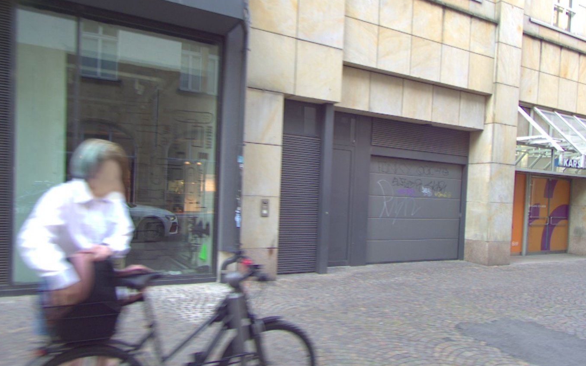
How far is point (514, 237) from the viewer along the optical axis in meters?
12.5

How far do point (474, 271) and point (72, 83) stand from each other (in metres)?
8.16

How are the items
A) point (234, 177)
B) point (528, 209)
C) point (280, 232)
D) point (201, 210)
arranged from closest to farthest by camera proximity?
point (234, 177), point (201, 210), point (280, 232), point (528, 209)

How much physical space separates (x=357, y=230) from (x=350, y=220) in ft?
0.85

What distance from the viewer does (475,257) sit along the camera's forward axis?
10357 millimetres

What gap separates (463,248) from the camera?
10635 mm

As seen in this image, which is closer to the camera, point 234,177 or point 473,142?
point 234,177

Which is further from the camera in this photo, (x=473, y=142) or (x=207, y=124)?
(x=473, y=142)

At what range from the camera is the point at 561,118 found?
1132 cm

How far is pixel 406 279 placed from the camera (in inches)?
303

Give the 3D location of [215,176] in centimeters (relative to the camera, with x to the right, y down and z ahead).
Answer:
(-123, -10, 677)

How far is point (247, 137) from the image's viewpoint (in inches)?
277

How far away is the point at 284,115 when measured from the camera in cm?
780

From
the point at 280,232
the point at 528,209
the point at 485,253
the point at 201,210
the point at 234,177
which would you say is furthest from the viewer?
the point at 528,209

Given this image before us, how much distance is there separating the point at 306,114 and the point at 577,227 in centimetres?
1028

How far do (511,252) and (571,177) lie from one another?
3486mm

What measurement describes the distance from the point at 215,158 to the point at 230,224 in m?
1.03

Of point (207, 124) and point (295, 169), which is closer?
point (207, 124)

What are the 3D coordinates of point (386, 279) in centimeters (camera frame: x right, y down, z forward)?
(169, 168, 766)

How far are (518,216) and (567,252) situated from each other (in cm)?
185

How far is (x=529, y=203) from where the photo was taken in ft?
42.0

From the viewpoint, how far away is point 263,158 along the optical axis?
284 inches

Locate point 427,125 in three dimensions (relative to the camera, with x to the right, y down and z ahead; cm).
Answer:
(312, -127, 1012)
